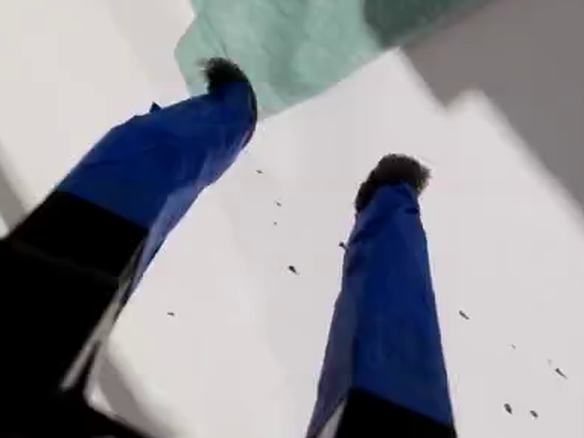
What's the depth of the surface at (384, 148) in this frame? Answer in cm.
23.0 centimeters
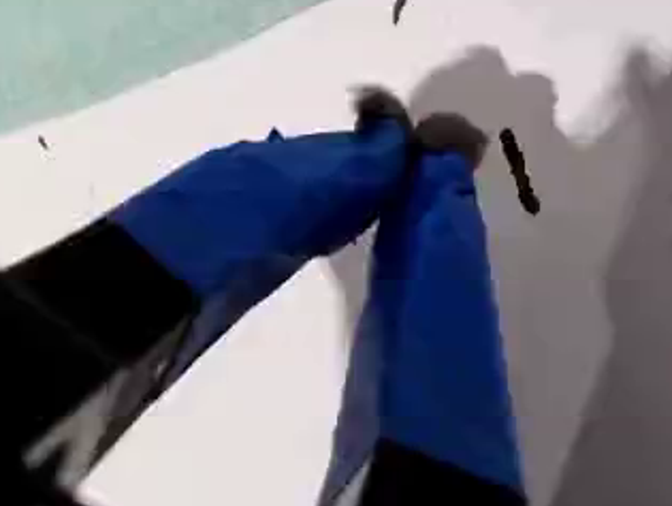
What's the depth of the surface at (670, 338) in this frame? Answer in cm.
18.0 centimeters
